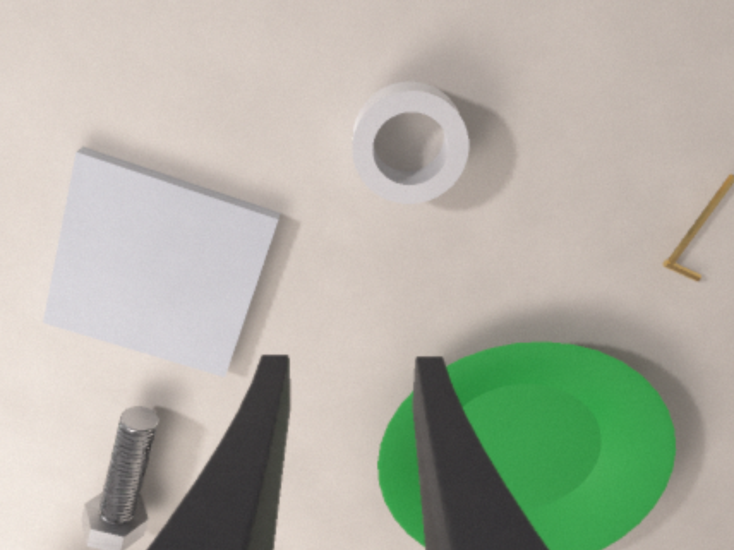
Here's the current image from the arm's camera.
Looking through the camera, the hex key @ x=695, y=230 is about 32.7 cm away.
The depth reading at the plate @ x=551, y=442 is 38.4 cm.
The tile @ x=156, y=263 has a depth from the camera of 32.9 cm.
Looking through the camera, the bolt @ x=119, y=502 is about 37.6 cm away.
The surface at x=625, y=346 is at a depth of 36.1 cm.
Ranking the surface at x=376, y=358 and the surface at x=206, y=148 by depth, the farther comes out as the surface at x=376, y=358.
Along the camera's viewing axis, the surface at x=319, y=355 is 36.3 cm out.
